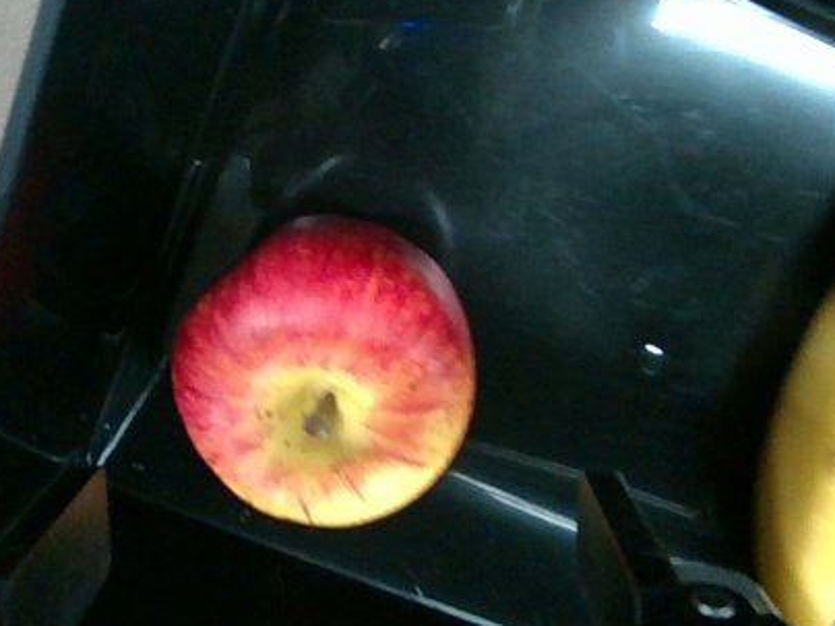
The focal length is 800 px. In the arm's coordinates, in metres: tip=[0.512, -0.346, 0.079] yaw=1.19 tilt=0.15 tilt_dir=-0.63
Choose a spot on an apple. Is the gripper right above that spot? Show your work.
Apple: pixel (325, 383)
Going straight down, the gripper lands at: (350, 468)
Offset right in the image ≈ -0.005 m
Offset up in the image ≈ 0.021 m
Image right, in the arm's axes = (cos(yaw), sin(yaw)) = (cos(1.19), sin(1.19)) = (0.372, 0.928)
Image up, in the arm's axes = (-sin(yaw), cos(yaw)) = (-0.928, 0.372)
Move = offset right × image right + offset up × image up = -0.005 × (0.372, 0.928) + 0.021 × (-0.928, 0.372) = (-0.021, 0.003) m
Target = tip + move = (0.512, -0.346) + (-0.021, 0.003) = (0.491, -0.343) m
Distance to move = √((-0.021)² + 0.003²) = 0.021 m
Lined up (within 0.02 m)? 0.021 ≥ 0.02, so no
